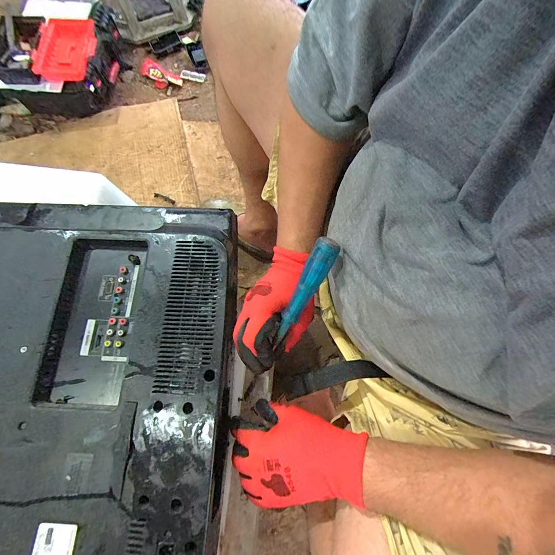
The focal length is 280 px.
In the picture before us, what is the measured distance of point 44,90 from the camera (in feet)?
2.600

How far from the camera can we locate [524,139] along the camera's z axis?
0.172m

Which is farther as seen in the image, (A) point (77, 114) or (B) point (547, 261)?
(A) point (77, 114)

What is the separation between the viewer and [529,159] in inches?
7.00

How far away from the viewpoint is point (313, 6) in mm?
271

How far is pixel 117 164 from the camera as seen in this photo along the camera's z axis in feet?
2.757

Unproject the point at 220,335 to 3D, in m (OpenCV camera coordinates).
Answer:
(-0.068, 0.069, 0.338)

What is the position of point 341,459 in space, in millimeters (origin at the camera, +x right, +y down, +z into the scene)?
(63, 177, 276)

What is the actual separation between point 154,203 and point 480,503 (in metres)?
0.860

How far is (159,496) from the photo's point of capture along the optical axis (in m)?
0.293

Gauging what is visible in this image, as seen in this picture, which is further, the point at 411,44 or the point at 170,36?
the point at 170,36

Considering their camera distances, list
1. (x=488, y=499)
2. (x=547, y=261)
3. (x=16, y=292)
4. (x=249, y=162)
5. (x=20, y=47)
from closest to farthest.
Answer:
(x=547, y=261) < (x=488, y=499) < (x=16, y=292) < (x=249, y=162) < (x=20, y=47)

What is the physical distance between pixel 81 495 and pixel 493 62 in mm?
505

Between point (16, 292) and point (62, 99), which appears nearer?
point (16, 292)

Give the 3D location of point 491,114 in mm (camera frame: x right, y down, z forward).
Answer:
(137, -104, 182)

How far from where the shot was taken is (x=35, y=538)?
288 millimetres

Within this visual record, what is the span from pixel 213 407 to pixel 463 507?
0.786 feet

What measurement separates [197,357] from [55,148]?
3.049ft

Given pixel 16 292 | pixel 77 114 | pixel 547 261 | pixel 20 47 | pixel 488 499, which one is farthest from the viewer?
pixel 77 114

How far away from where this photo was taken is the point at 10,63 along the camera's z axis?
75.9cm

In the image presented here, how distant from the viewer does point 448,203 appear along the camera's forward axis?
0.228m

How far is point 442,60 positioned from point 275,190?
29.2 cm

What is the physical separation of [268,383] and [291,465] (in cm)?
13.0
